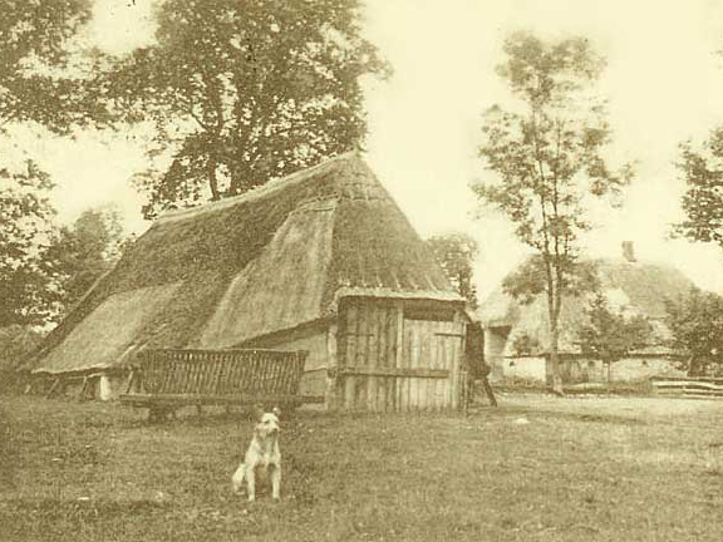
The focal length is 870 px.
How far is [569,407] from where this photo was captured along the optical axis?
62.7 ft

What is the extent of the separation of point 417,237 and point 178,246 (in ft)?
26.9

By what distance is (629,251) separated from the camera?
168 ft

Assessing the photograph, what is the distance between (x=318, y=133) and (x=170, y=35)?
7.77 meters

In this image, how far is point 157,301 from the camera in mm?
20203

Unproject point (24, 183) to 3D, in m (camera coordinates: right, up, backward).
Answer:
(-7.42, 1.92, -19.17)

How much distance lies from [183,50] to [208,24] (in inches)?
117

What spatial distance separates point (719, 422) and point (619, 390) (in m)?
17.0

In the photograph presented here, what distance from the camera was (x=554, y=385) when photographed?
28375 mm

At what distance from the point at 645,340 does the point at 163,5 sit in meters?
27.4

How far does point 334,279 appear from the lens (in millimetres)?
15352

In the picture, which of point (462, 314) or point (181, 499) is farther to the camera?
point (462, 314)

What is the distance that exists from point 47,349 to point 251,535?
18256mm

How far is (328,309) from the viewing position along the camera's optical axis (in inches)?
582

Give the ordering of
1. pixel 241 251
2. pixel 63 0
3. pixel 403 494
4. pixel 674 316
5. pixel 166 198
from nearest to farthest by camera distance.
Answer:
pixel 403 494, pixel 63 0, pixel 241 251, pixel 166 198, pixel 674 316

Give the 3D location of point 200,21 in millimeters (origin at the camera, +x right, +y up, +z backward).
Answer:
(-3051, 4713, -16469)

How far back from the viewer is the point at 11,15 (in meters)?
15.0

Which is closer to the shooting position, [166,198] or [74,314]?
[74,314]

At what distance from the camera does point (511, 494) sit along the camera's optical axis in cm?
820

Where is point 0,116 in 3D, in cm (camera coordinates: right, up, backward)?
(-714, 307, -1723)

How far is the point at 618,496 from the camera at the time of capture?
27.4 ft

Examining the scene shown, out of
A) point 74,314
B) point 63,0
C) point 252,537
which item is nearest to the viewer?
point 252,537

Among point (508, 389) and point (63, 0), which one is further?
point (508, 389)
